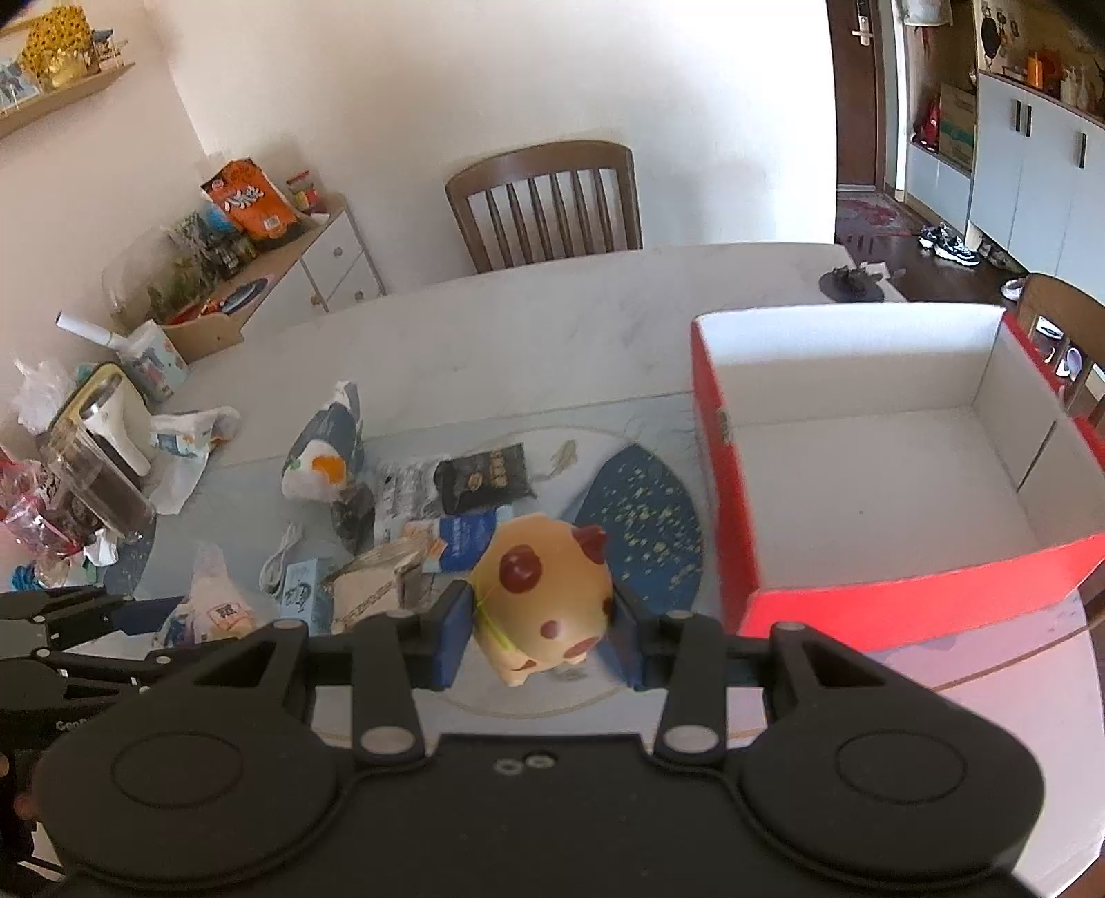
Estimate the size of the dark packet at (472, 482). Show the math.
Physical size ~ 7.0 cm
Edges: (438, 491), (526, 470)
Size in pixels = sqrt((526 - 438)**2 + (491 - 470)**2) = 90 px
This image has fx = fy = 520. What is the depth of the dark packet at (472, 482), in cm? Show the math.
Depth = focal length * physical size / size in pixels = 520 * 7.0 / 90 = 40.4 cm
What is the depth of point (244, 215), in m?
0.97
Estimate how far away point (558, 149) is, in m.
1.03
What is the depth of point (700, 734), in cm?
5.8
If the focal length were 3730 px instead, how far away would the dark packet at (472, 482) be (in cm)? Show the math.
Depth = focal length * physical size / size in pixels = 3730 * 7.0 / 90 = 290.1 cm
